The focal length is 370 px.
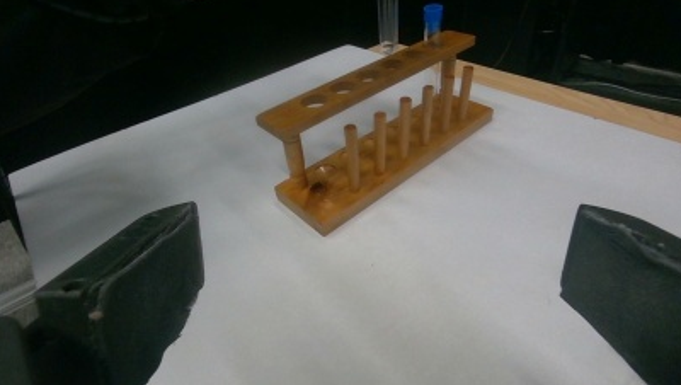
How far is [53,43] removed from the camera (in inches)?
10.40

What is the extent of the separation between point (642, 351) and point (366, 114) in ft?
1.290

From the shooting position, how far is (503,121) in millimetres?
402

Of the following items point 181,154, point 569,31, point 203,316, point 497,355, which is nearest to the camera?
point 497,355

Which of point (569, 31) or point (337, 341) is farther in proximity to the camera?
point (569, 31)

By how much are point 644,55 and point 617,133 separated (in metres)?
1.900

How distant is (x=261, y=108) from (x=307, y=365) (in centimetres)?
35.0

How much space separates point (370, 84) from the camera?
304 millimetres

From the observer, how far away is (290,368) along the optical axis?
21.4 cm

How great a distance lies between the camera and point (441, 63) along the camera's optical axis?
38.9 centimetres

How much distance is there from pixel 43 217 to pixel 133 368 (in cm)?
37.5

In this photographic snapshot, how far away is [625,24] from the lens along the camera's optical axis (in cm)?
172.1

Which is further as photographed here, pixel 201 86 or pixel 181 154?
pixel 201 86

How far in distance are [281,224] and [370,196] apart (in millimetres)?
77

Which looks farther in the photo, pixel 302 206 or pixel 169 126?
pixel 169 126

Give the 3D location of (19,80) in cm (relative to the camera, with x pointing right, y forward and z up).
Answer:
(-22.6, 26.1, 7.9)

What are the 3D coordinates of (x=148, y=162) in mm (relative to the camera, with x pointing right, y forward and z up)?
(-209, 404, 33)

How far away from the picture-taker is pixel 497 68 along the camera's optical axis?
58.71 inches

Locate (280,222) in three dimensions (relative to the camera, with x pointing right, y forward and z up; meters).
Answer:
(-0.051, 0.312, -0.025)

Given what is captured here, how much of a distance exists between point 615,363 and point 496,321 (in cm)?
6.2

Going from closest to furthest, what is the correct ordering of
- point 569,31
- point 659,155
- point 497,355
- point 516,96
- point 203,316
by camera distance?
point 497,355, point 203,316, point 659,155, point 516,96, point 569,31

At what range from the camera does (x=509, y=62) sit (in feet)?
4.881

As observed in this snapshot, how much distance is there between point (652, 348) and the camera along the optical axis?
67 mm
